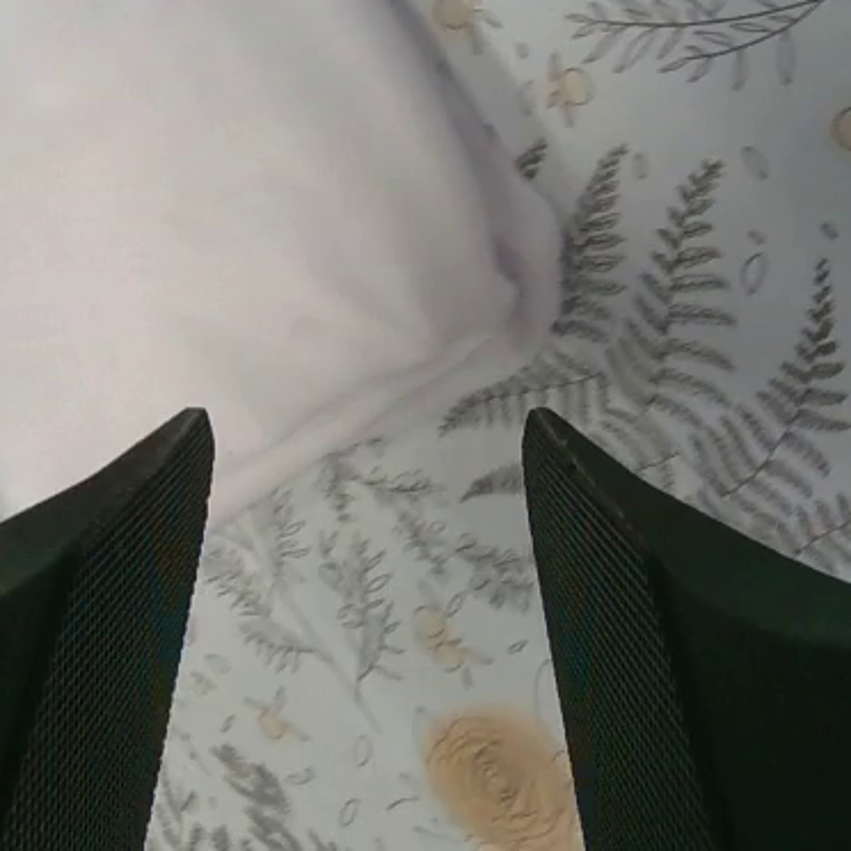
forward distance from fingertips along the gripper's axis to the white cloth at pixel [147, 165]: 9.3 centimeters
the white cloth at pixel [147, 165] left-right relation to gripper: left
